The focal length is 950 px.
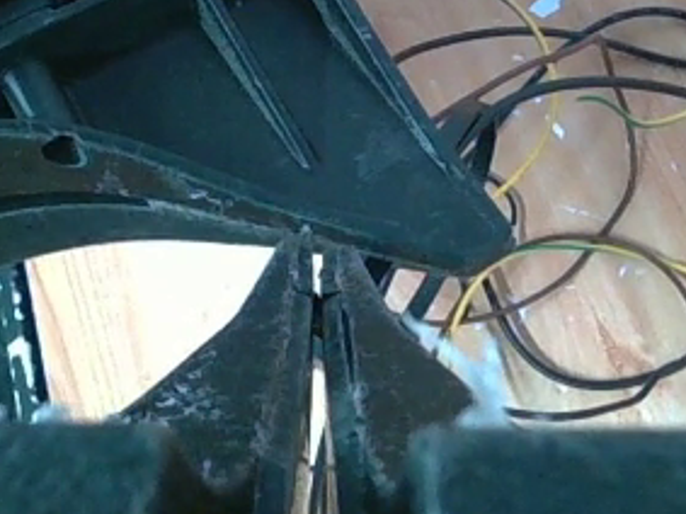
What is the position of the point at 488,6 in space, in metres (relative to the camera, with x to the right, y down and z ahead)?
(0.048, -0.083, 0.307)

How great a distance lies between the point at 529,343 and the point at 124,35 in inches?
6.34

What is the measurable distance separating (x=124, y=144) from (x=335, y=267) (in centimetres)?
5.6

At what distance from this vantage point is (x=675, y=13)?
27.7 cm

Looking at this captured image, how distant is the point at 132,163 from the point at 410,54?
167 millimetres

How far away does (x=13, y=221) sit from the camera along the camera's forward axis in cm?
19.0

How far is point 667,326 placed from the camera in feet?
0.884

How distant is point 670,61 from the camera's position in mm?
277

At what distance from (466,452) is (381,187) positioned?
5.41 inches

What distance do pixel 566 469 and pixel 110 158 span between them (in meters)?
0.146

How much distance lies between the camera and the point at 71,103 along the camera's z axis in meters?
0.172

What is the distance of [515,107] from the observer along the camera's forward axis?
29.7 cm

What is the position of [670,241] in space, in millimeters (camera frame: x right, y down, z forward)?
(93, -5, 272)

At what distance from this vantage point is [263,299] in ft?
0.387

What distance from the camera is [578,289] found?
0.924 feet

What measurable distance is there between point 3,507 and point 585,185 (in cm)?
26.6

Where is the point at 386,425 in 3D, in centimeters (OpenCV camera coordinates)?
(0.4, 1.4, 8.1)

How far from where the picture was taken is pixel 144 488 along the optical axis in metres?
0.035
